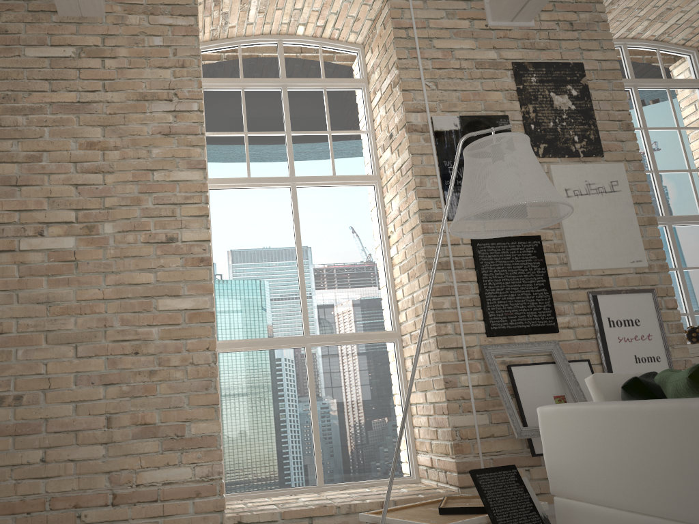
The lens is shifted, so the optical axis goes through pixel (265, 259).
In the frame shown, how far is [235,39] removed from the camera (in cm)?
508

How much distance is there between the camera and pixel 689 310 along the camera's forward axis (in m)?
5.00

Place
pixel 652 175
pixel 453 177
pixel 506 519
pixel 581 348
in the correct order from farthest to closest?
1. pixel 652 175
2. pixel 581 348
3. pixel 506 519
4. pixel 453 177

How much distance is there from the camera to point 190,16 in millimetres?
4334

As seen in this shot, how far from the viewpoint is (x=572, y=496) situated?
102 inches

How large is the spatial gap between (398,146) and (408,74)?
52 centimetres

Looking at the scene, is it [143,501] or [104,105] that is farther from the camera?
[104,105]

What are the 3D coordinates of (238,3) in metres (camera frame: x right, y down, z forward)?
(-0.21, -1.96, 4.65)

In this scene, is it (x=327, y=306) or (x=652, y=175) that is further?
(x=652, y=175)

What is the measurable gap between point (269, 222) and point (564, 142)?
2.25 m

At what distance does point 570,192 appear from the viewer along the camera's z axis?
4324 millimetres

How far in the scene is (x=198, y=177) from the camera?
13.2 ft

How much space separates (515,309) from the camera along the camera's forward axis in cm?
405

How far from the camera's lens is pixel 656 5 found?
514 cm

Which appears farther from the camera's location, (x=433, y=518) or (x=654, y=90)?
(x=654, y=90)

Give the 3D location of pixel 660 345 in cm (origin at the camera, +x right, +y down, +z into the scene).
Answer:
(268, 59, 414)

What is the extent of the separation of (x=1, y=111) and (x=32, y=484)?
2335mm

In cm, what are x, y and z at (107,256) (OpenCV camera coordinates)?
(-99, -2, 382)

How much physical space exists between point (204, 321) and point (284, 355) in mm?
937

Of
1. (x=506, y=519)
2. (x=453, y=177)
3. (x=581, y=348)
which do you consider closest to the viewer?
(x=453, y=177)

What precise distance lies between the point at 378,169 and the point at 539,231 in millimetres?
1323

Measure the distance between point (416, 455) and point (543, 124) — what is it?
8.48 feet

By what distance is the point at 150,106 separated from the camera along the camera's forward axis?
412 cm
